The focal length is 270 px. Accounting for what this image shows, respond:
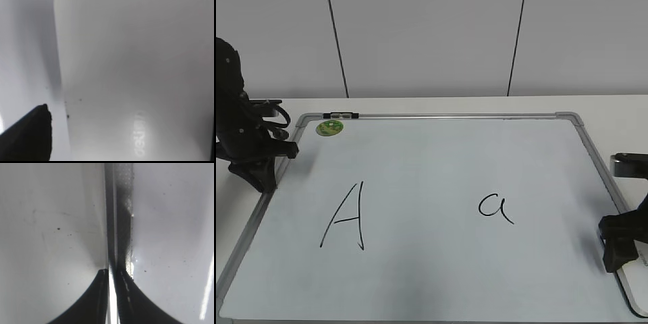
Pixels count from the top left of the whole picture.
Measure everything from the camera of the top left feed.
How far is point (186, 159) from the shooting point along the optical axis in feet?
0.40

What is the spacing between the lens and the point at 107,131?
11.9 centimetres

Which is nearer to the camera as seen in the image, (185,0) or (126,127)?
(185,0)

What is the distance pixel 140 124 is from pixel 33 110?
0.148 feet

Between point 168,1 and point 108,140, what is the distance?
6.5 centimetres

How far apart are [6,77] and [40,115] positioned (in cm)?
5.4

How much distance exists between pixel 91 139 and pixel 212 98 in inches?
2.19

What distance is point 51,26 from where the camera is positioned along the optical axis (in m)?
0.14

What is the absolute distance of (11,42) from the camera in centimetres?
14.3

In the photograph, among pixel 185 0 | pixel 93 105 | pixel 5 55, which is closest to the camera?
pixel 185 0

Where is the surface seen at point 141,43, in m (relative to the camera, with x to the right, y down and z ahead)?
(0.013, -0.014, 0.101)

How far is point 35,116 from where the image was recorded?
4.20 inches

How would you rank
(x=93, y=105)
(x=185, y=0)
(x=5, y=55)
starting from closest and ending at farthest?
(x=185, y=0)
(x=93, y=105)
(x=5, y=55)

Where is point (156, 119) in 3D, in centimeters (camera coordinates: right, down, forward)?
(2.1, 1.7, 11.4)

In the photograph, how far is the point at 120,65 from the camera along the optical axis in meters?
0.11

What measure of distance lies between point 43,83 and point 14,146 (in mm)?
65

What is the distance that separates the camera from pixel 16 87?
0.15 m

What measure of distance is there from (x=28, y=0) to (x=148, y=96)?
0.07 meters

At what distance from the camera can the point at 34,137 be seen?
0.341 ft

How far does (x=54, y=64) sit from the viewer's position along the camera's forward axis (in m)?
0.14

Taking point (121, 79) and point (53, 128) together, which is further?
point (53, 128)

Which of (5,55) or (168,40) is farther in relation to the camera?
(5,55)

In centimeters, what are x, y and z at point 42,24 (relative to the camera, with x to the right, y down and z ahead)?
(-3.2, -2.8, 13.6)
